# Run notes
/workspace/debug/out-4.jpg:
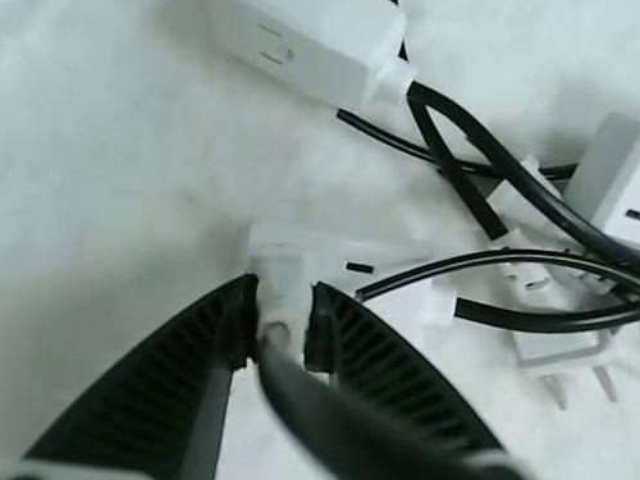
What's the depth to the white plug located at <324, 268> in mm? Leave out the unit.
147
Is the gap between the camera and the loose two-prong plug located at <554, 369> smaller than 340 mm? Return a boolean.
true
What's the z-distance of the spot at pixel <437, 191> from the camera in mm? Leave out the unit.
163
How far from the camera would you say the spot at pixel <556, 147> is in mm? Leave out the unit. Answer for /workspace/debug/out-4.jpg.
164
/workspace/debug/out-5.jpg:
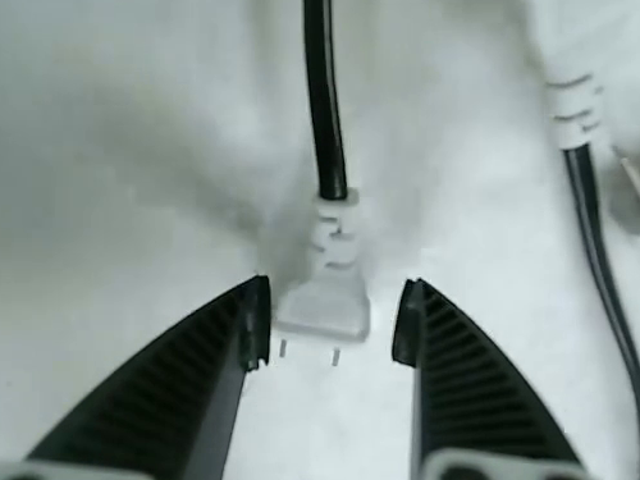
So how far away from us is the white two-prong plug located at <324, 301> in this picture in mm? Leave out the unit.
124
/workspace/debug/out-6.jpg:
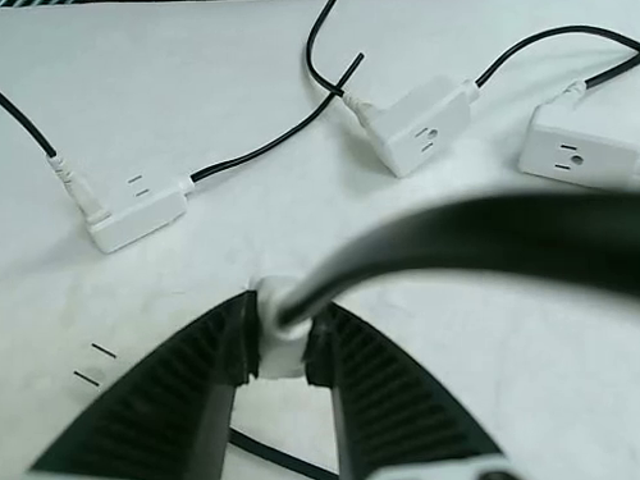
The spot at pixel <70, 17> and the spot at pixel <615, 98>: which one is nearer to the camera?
spot at pixel <615, 98>
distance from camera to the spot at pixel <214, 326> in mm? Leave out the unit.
116
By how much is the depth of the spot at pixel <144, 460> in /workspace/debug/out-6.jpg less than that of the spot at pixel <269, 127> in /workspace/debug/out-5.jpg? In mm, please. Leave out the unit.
25
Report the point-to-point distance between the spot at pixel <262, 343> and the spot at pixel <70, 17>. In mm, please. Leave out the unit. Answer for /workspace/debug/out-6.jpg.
411
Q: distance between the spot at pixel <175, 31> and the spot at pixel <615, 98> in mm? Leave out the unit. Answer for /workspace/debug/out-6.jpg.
288
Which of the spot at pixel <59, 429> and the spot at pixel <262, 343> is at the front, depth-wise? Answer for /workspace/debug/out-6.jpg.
spot at pixel <262, 343>
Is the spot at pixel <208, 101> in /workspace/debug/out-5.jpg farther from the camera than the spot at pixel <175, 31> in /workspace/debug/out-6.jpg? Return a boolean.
false
